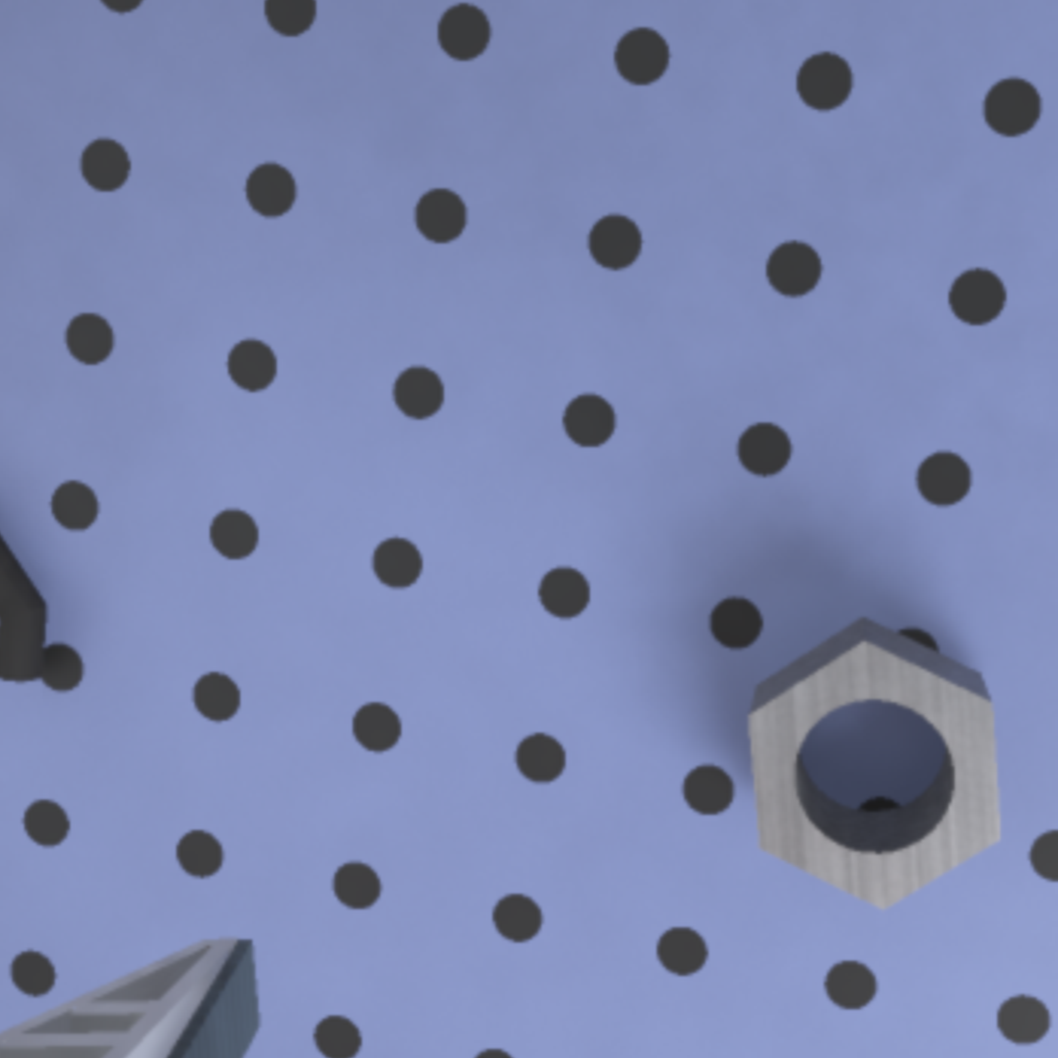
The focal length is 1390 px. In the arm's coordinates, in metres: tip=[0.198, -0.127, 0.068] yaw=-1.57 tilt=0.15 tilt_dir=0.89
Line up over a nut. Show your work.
Nut: at (898, 834)
Going straight down, the gripper lands at: (809, 848)
Gap right in the image ≈ 0.009 m
Gap up in the image ≈ 0.001 m
Image right, in the arm's axes = (cos(yaw), sin(yaw)) = (cos(-1.57), sin(-1.57)) = (0.001, -1.000)
Image up, in the arm's axes = (-sin(yaw), cos(yaw)) = (1.000, 0.001)
Move = gap right × image right + gap up × image up = 0.009 × (0.001, -1.000) + 0.001 × (1.000, 0.001) = (0.001, -0.009) m
New position = tip + move = (0.198, -0.127) + (0.001, -0.009) = (0.199, -0.136) m
Distance to move = √(0.001² + (-0.009)²) = 0.009 m
Lined up already (within 0.02 m)? 0.009 < 0.02, so yes
